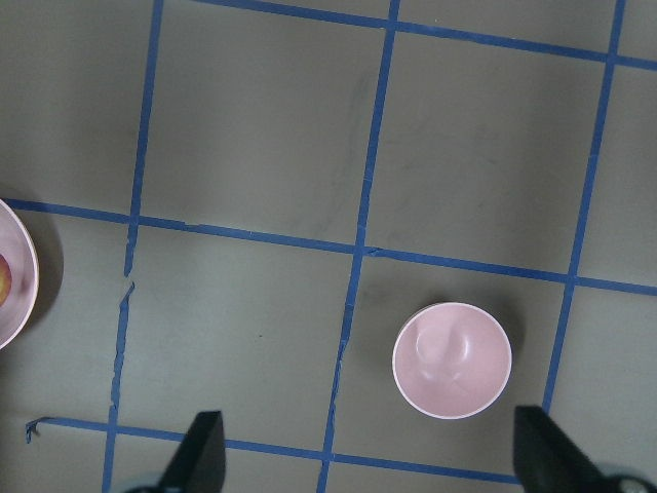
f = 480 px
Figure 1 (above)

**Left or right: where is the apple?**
left

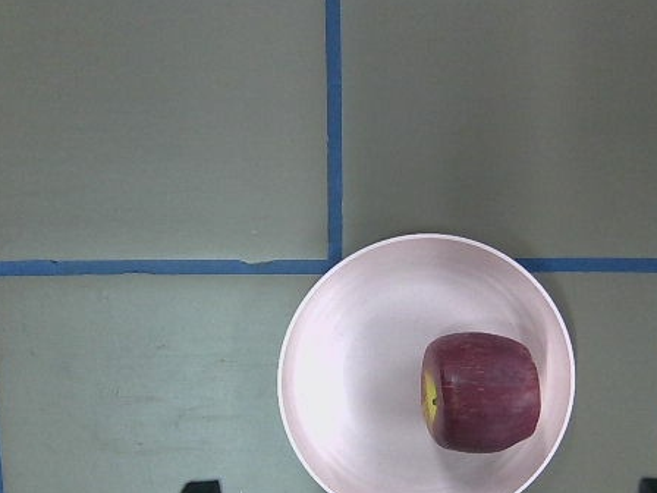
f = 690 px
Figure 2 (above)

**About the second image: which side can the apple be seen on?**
right

